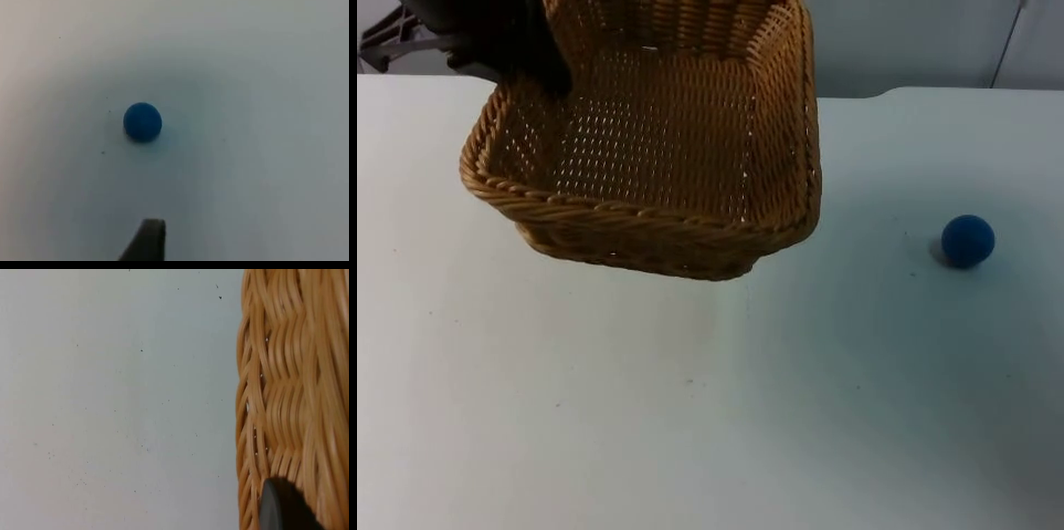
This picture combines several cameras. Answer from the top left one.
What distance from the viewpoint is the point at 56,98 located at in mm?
526

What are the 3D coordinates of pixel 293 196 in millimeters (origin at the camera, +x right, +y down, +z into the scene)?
(123, 69, 436)

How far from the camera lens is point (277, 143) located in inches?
18.49

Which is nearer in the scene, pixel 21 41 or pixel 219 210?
pixel 219 210

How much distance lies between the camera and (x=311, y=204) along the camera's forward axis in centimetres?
43.0

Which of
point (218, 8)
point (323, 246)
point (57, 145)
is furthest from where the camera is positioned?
point (218, 8)

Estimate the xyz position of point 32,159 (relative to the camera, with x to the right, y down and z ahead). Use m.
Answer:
(-0.159, 0.033, 0.484)

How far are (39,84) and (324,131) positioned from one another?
34.7cm

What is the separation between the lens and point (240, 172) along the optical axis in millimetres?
455

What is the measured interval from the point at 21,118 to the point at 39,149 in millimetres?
52

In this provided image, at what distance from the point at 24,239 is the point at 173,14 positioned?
34.4cm

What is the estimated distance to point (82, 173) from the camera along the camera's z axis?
46.9cm

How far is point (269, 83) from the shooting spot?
1.682 ft

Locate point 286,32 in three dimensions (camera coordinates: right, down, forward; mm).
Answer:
(145, -127, 554)

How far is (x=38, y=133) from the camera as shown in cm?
50.2

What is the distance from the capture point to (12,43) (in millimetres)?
579

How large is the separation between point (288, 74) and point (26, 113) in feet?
1.048

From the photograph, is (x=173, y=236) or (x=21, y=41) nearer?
(x=173, y=236)

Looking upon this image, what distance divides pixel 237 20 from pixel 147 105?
197 mm

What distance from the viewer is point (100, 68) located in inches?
21.48

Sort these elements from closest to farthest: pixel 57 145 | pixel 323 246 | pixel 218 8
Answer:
pixel 323 246, pixel 57 145, pixel 218 8

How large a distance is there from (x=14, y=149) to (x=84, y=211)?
0.387 feet
